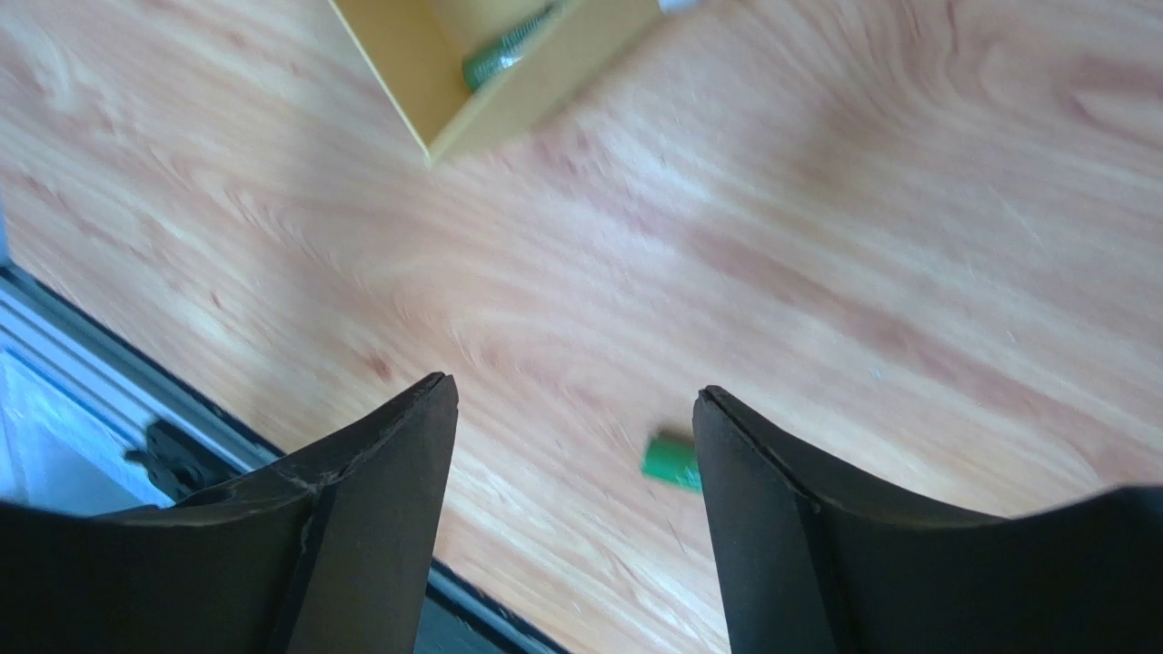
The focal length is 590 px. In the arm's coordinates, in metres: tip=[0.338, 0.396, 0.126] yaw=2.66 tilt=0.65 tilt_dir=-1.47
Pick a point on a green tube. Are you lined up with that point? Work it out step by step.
Green tube: at (668, 461)
Going straight down, the gripper lands at: (675, 282)
Offset right in the image ≈ 0.004 m
Offset up in the image ≈ -0.077 m
Image right, in the arm's axes = (cos(yaw), sin(yaw)) = (cos(2.66), sin(2.66)) = (-0.886, 0.463)
Image up, in the arm's axes = (-sin(yaw), cos(yaw)) = (-0.463, -0.886)
Move = offset right × image right + offset up × image up = 0.004 × (-0.886, 0.463) + (-0.077) × (-0.463, -0.886) = (0.032, 0.070) m
Target = tip + move = (0.338, 0.396) + (0.032, 0.070) = (0.370, 0.466) m
Length of the move = √(0.032² + 0.070²) = 0.077 m
Lined up (within 0.02 m)? 0.077 ≥ 0.02, so no
